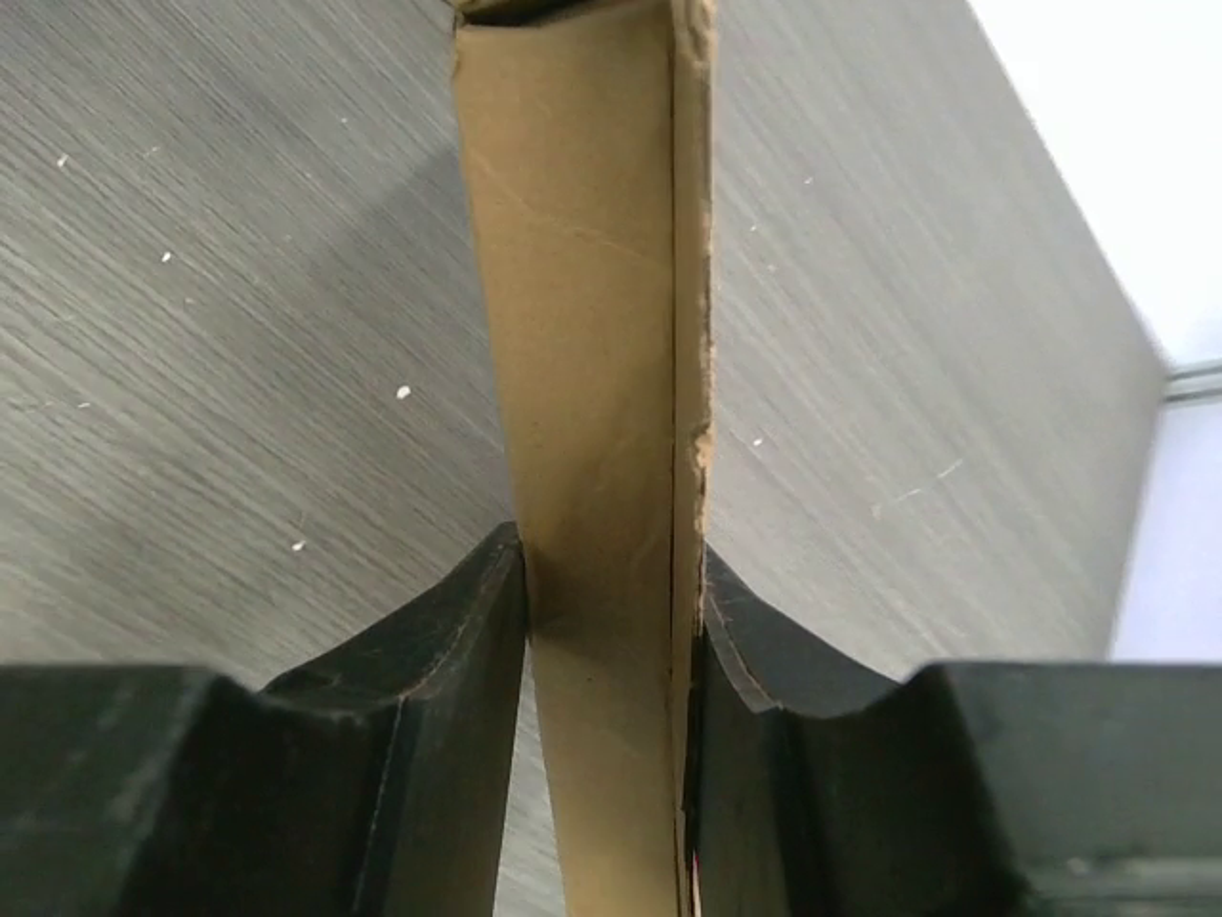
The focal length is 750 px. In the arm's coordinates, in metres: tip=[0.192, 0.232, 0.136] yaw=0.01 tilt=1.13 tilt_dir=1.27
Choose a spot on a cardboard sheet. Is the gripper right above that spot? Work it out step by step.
Cardboard sheet: pixel (583, 100)
Spot straight below the gripper: (405, 559)
Offset right in the image ≈ -0.032 m, after correcting for the viewing angle (in raw pixels, the point is right of the landing spot)
Offset up in the image ≈ 0.060 m
Image right, in the arm's axes = (cos(yaw), sin(yaw)) = (cos(0.01), sin(0.01)) = (1.000, 0.010)
Image up, in the arm's axes = (-sin(yaw), cos(yaw)) = (-0.010, 1.000)
Move = offset right · image right + offset up · image up = -0.032 · (1.000, 0.010) + 0.060 · (-0.010, 1.000) = (-0.033, 0.060) m
Goal = tip + move = (0.192, 0.232) + (-0.033, 0.060) = (0.159, 0.292) m
Distance to move = √((-0.033)² + 0.060²) = 0.068 m
Lined up (within 0.02 m)? 0.068 ≥ 0.02, so no
